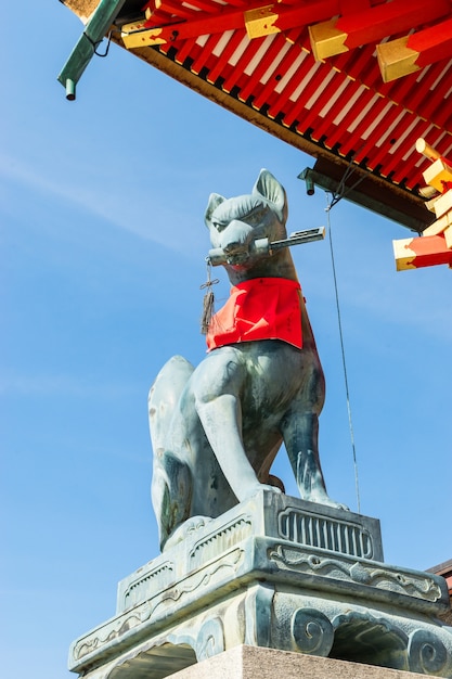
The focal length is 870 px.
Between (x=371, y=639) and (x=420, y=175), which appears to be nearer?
(x=371, y=639)

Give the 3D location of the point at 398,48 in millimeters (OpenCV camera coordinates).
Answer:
(865, -1461, 4348)

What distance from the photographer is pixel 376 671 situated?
8.88 ft

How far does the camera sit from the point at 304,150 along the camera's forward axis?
5.54 metres

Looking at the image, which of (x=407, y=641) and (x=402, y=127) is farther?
(x=402, y=127)

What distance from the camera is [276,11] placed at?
4.35 meters

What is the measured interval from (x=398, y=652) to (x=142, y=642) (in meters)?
0.95

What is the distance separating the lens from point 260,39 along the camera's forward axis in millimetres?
4883

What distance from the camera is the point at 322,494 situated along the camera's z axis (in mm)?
3389

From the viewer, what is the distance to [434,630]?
118 inches

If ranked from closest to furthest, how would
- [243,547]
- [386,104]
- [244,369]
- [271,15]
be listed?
[243,547] → [244,369] → [271,15] → [386,104]

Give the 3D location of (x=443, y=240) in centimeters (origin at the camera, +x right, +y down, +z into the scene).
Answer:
(120, -55, 476)

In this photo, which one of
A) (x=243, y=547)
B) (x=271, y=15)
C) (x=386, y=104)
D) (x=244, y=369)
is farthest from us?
(x=386, y=104)

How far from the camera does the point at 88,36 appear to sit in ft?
14.1

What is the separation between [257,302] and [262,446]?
62cm

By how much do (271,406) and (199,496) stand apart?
503mm

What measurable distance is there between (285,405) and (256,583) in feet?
3.34

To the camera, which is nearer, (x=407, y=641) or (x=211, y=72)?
(x=407, y=641)

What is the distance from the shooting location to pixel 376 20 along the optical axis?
4.38 m

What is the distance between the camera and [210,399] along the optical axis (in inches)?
137

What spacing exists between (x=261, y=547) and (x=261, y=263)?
1.46 meters

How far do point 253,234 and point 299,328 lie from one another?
1.49 feet

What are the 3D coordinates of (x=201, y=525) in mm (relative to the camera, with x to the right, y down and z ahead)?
(-99, 740, 3449)
